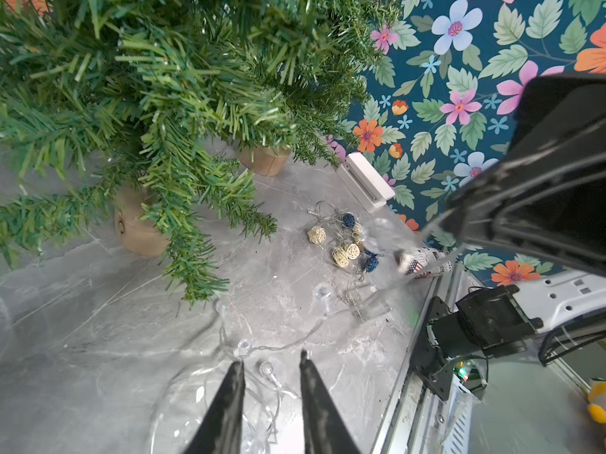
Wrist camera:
> Judge whether the bulb at (266, 369) lies more than 0.5 m away from the camera.
No.
> Taking pixel (210, 418) as the reference, how far behind it is pixel (310, 202) in depth?
0.493 m.
> depth of pixel (448, 312)
0.566 m.
